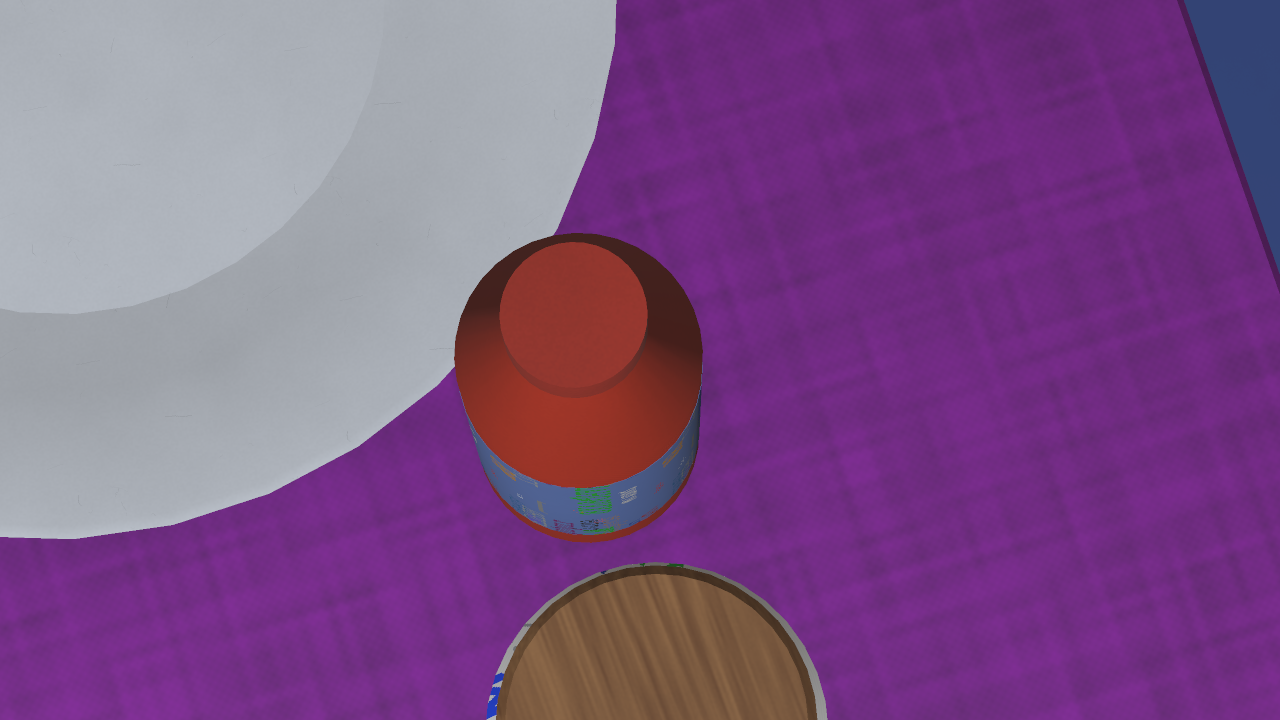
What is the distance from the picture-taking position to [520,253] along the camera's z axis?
90.6 cm

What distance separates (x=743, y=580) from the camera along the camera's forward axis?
1009mm

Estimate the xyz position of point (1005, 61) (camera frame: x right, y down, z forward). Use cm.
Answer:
(8.9, -7.2, 103.0)

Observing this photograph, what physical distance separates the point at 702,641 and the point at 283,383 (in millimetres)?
176

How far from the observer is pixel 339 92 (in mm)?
1026

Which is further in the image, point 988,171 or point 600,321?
point 988,171

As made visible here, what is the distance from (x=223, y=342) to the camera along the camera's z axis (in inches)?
39.77

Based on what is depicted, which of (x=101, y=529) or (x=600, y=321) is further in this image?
(x=101, y=529)

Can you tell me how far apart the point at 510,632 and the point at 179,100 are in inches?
5.97

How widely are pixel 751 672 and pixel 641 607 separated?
26 mm

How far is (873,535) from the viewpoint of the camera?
1011 mm

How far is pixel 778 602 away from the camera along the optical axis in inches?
39.69

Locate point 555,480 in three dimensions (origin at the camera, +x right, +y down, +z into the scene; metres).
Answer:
(-0.018, 0.026, 0.910)

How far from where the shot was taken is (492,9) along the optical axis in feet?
3.346

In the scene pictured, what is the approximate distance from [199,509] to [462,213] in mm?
94

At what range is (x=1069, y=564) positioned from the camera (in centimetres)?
100.9

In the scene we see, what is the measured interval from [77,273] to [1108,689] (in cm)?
26.5

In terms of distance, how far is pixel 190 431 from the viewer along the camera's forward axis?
1000 mm

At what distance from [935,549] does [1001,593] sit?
0.062 feet

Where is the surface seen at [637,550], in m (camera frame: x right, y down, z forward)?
(-0.001, 0.045, 1.010)
